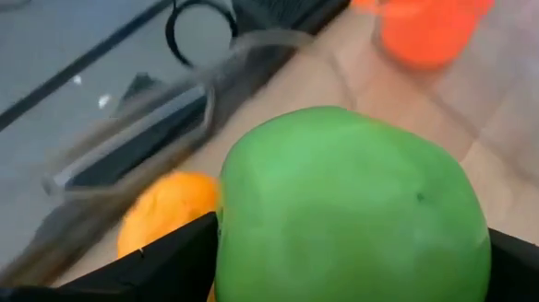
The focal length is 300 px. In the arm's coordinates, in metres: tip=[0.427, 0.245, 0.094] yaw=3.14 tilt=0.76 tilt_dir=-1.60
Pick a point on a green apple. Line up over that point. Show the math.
Green apple: pixel (351, 221)
Spot straight below the gripper: (325, 221)
Offset right in the picture ≈ 0.000 m
Offset up in the picture ≈ -0.010 m
Picture right, in the arm's axes = (cos(yaw), sin(yaw)) = (cos(3.14), sin(3.14)) = (-1.000, 0.002)
Picture up, in the arm's axes = (-sin(yaw), cos(yaw)) = (-0.002, -1.000)
Move = offset right × picture right + offset up × picture up = 0.000 × (-1.000, 0.002) + (-0.010) × (-0.002, -1.000) = (0.000, 0.010) m
New position = tip + move = (0.427, 0.245) + (0.000, 0.010) = (0.427, 0.255) m
Length of the move = √(0.000² + 0.010²) = 0.010 m
Lined up already (within 0.02 m)? 0.010 < 0.02, so yes
